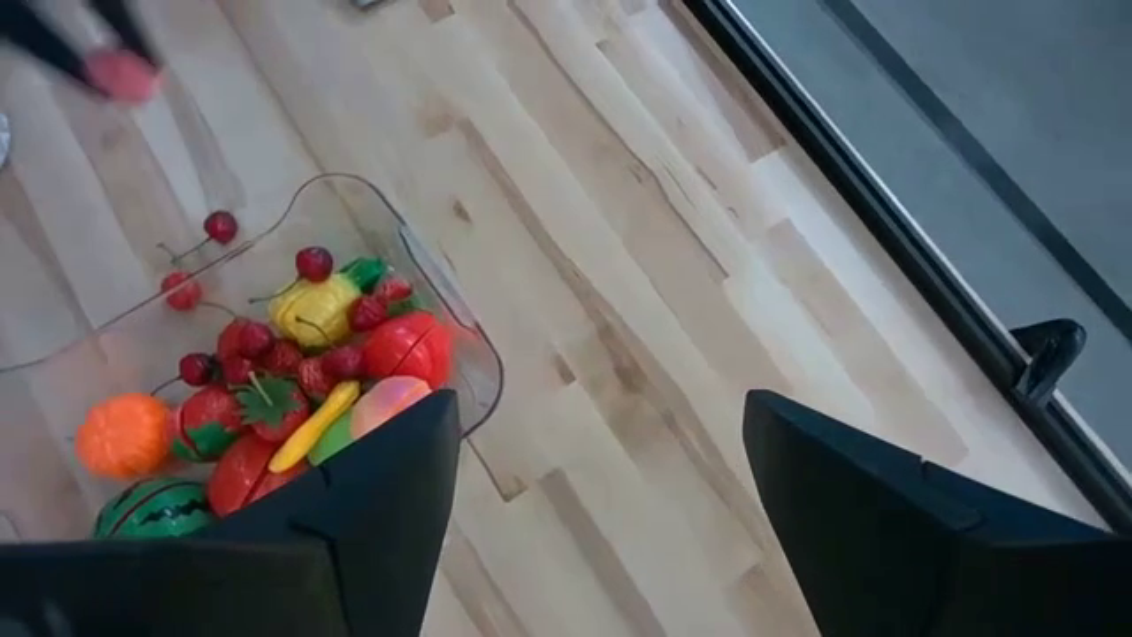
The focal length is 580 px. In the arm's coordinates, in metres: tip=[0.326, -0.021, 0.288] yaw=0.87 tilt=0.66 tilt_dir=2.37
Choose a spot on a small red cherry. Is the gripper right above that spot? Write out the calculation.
Small red cherry: pixel (257, 338)
Where the gripper would land: (554, 472)
Gap right in the image ≈ -0.188 m
Gap up in the image ≈ 0.078 m
Image right, in the arm's axes = (cos(yaw), sin(yaw)) = (cos(0.87), sin(0.87)) = (0.645, 0.764)
Image up, in the arm's axes = (-sin(yaw), cos(yaw)) = (-0.764, 0.645)
Move = gap right × image right + gap up × image up = -0.188 × (0.645, 0.764) + 0.078 × (-0.764, 0.645) = (-0.181, -0.093) m
New position = tip + move = (0.326, -0.021) + (-0.181, -0.093) = (0.145, -0.114) m
Distance to move = √((-0.181)² + (-0.093)²) = 0.203 m
Lined up (within 0.02 m)? 0.203 ≥ 0.02, so no
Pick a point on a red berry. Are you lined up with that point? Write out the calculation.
Red berry: pixel (312, 259)
Where the gripper would land: (554, 472)
Gap right in the image ≈ -0.156 m
Gap up in the image ≈ 0.127 m
Image right, in the arm's axes = (cos(yaw), sin(yaw)) = (cos(0.87), sin(0.87)) = (0.645, 0.764)
Image up, in the arm's axes = (-sin(yaw), cos(yaw)) = (-0.764, 0.645)
Move = gap right × image right + gap up × image up = -0.156 × (0.645, 0.764) + 0.127 × (-0.764, 0.645) = (-0.198, -0.037) m
New position = tip + move = (0.326, -0.021) + (-0.198, -0.037) = (0.128, -0.058) m
Distance to move = √((-0.198)² + (-0.037)²) = 0.201 m
Lined up (within 0.02 m)? 0.201 ≥ 0.02, so no
